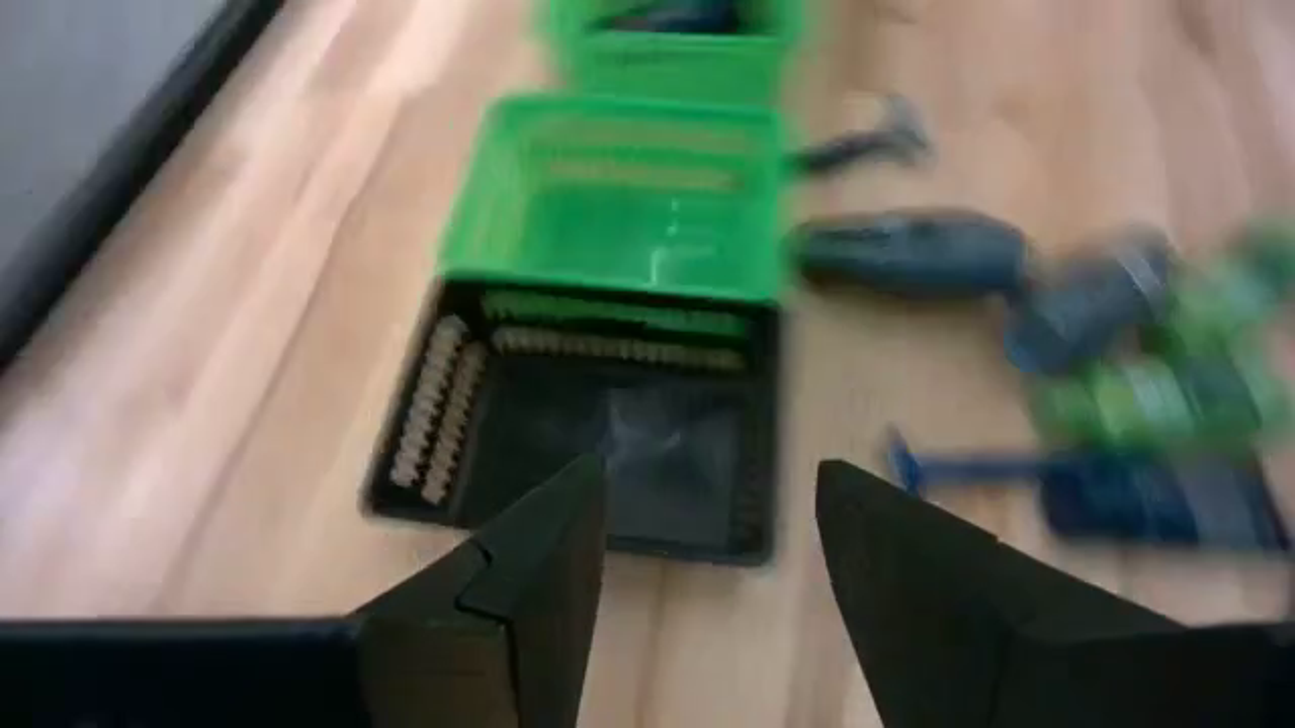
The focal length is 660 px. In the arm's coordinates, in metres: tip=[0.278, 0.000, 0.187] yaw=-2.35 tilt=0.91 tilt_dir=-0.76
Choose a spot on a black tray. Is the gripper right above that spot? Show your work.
Black tray: at (587, 437)
Spot straight below the gripper: (693, 658)
Gap right in the picture: about -0.046 m
Gap up in the picture: about 0.094 m
Picture right, in the arm's axes = (cos(yaw), sin(yaw)) = (cos(-2.35), sin(-2.35)) = (-0.703, -0.711)
Picture up, in the arm's axes = (-sin(yaw), cos(yaw)) = (0.711, -0.703)
Move = gap right * picture right + gap up * picture up = -0.046 * (-0.703, -0.711) + 0.094 * (0.711, -0.703) = (0.099, -0.033) m
New position = tip + move = (0.278, 0.000) + (0.099, -0.033) = (0.377, -0.033) m
Distance to move = sqrt(0.099^2 + (-0.033)^2) = 0.104 m
Lined up (within 0.02 m)? 0.104 >= 0.02, so no
